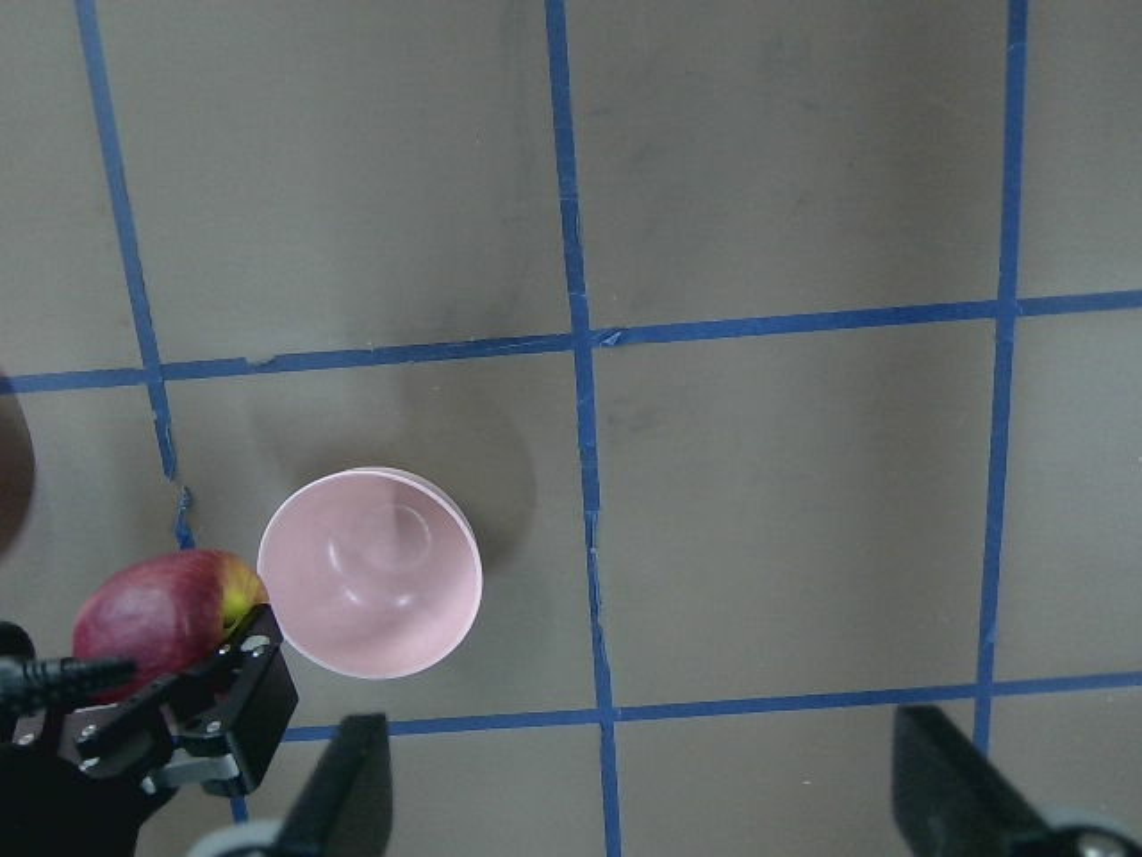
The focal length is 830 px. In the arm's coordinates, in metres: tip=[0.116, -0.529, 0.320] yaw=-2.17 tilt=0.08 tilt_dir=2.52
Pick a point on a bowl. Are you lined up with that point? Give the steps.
Bowl: pixel (370, 570)
Where the gripper would land: (600, 430)
Error right in the picture ≈ -0.140 m
Error up in the picture ≈ -0.084 m
Picture right, in the arm's axes = (cos(yaw), sin(yaw)) = (cos(-2.17), sin(-2.17)) = (-0.564, -0.826)
Picture up, in the arm's axes = (-sin(yaw), cos(yaw)) = (0.826, -0.564)
Move = error right * picture right + error up * picture up = -0.140 * (-0.564, -0.826) + (-0.084) * (0.826, -0.564) = (0.010, 0.163) m
Goal = tip + move = (0.116, -0.529) + (0.010, 0.163) = (0.126, -0.366) m
Length of the move = sqrt(0.010^2 + 0.163^2) = 0.163 m
Lined up (within 0.02 m)? 0.163 >= 0.02, so no
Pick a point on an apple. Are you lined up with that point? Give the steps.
Apple: pixel (165, 611)
Where the gripper would land: (600, 430)
Error right in the picture ≈ -0.181 m
Error up in the picture ≈ -0.042 m
Picture right, in the arm's axes = (cos(yaw), sin(yaw)) = (cos(-2.17), sin(-2.17)) = (-0.564, -0.826)
Picture up, in the arm's axes = (-sin(yaw), cos(yaw)) = (0.826, -0.564)
Move = error right * picture right + error up * picture up = -0.181 * (-0.564, -0.826) + (-0.042) * (0.826, -0.564) = (0.067, 0.173) m
Goal = tip + move = (0.116, -0.529) + (0.067, 0.173) = (0.183, -0.356) m
Length of the move = sqrt(0.067^2 + 0.173^2) = 0.186 m
Lined up (within 0.02 m)? 0.186 >= 0.02, so no
